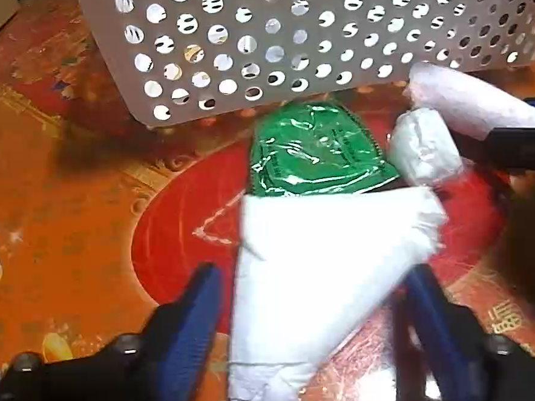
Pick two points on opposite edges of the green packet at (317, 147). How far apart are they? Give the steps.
Physical span ≈ 5.5 cm
Endpoints: (251, 150), (376, 145)
Span in the image = √((376 − 251)² + (150 − 145)²) = 125 px
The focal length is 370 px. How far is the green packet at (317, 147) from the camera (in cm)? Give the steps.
Depth = focal length × physical span ÷ span in the image = 370 × 5.5 ÷ 125 = 16.3 cm
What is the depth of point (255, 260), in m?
0.107
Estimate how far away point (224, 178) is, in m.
0.172
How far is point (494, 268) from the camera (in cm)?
13.8
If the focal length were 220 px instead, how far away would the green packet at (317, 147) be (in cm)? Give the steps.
Depth = focal length × physical span ÷ span in the image = 220 × 5.5 ÷ 125 = 9.7 cm
